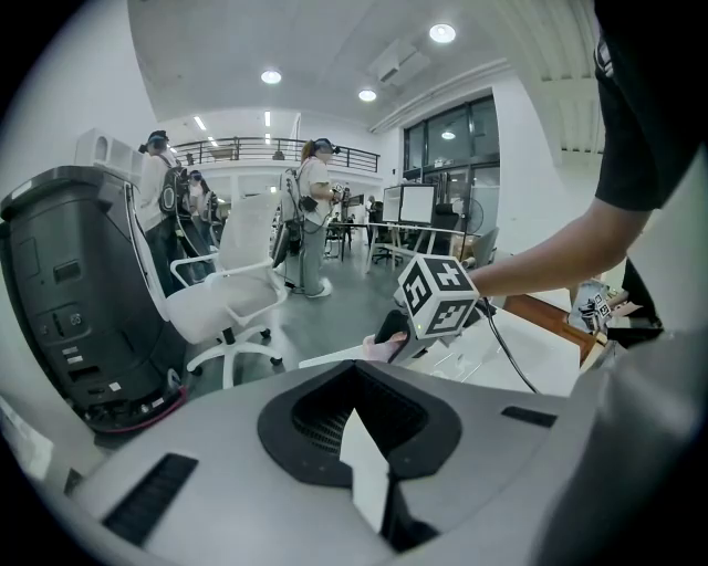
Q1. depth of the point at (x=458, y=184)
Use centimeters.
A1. about 377.5cm

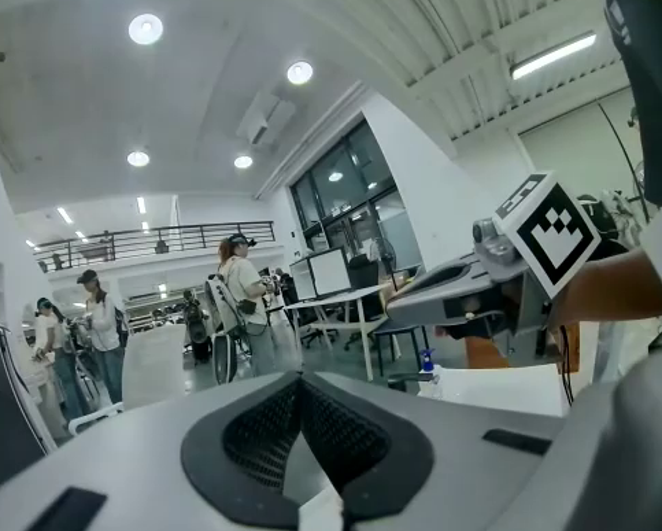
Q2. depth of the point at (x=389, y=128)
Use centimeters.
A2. about 391.1cm

